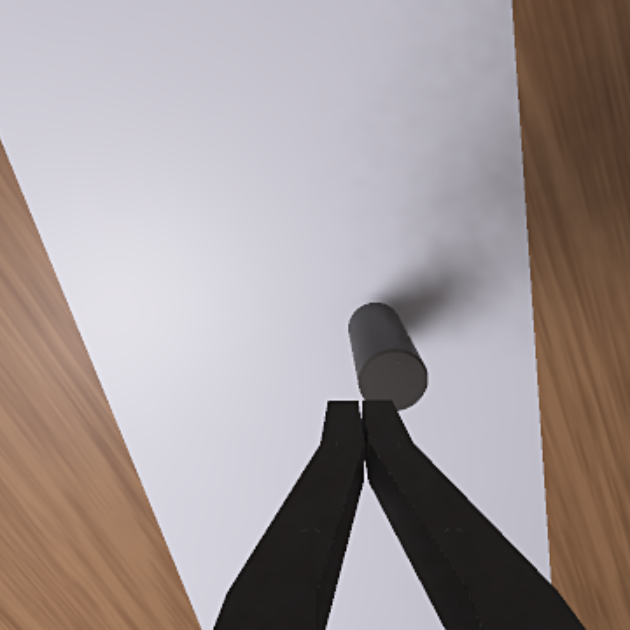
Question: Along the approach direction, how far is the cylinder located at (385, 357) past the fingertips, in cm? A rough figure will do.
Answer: That'd be 4 cm.

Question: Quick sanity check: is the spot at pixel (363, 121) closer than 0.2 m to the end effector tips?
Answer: yep

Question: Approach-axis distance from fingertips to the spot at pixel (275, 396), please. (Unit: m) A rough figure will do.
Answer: Still 0.10 m.

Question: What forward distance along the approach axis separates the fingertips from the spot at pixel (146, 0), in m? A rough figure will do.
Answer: About 0.10 m, forward only.

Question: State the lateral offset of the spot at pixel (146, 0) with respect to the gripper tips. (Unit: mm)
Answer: 82 mm left.

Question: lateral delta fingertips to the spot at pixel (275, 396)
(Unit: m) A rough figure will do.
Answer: Best guess: 0.04 m left.

